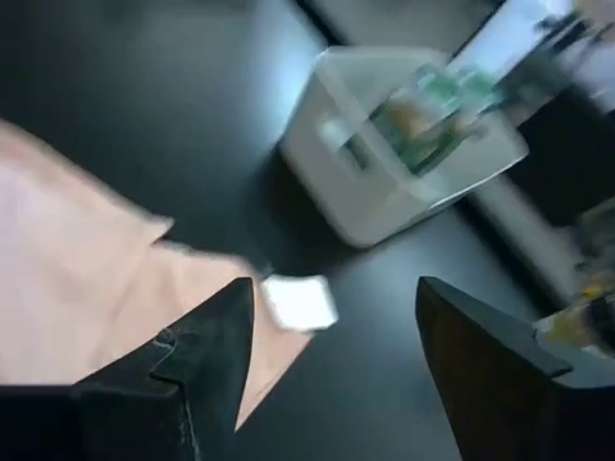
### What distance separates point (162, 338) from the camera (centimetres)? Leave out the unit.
7.2

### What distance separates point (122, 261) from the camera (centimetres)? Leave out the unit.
21.8

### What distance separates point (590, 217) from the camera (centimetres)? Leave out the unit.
255.1

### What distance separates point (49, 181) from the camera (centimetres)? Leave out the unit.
23.1

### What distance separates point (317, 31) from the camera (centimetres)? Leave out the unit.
50.1

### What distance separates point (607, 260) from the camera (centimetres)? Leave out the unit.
260.8

